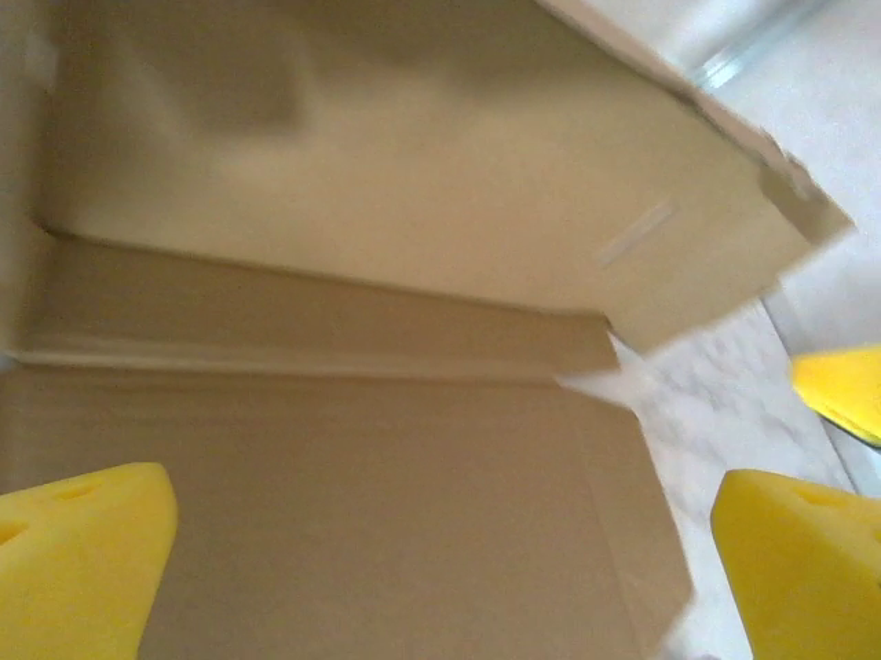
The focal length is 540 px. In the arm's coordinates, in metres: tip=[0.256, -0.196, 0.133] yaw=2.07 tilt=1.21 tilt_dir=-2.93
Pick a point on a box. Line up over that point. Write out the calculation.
Box: at (335, 230)
Spot straight below the gripper: (219, 580)
Gap right in the picture ≈ 0.005 m
Gap up in the picture ≈ 0.135 m
Picture right, in the arm's axes = (cos(yaw), sin(yaw)) = (cos(2.07), sin(2.07)) = (-0.479, 0.878)
Picture up, in the arm's axes = (-sin(yaw), cos(yaw)) = (-0.878, -0.479)
Move = gap right * picture right + gap up * picture up = 0.005 * (-0.479, 0.878) + 0.135 * (-0.878, -0.479) = (-0.121, -0.060) m
Target = tip + move = (0.256, -0.196) + (-0.121, -0.060) = (0.135, -0.256) m
Length of the move = sqrt((-0.121)^2 + (-0.060)^2) = 0.135 m
Already lined up (within 0.02 m)? 0.135 >= 0.02, so no
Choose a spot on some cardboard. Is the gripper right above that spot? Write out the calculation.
Cardboard: at (465, 150)
Spot straight below the gripper: (219, 580)
Gap right in the picture ≈ 0.028 m
Gap up in the picture ≈ 0.145 m
Picture right, in the arm's axes = (cos(yaw), sin(yaw)) = (cos(2.07), sin(2.07)) = (-0.479, 0.878)
Picture up, in the arm's axes = (-sin(yaw), cos(yaw)) = (-0.878, -0.479)
Move = gap right * picture right + gap up * picture up = 0.028 * (-0.479, 0.878) + 0.145 * (-0.878, -0.479) = (-0.141, -0.045) m
Target = tip + move = (0.256, -0.196) + (-0.141, -0.045) = (0.115, -0.241) m
Length of the move = sqrt((-0.141)^2 + (-0.045)^2) = 0.148 m
Lined up (within 0.02 m)? 0.148 >= 0.02, so no
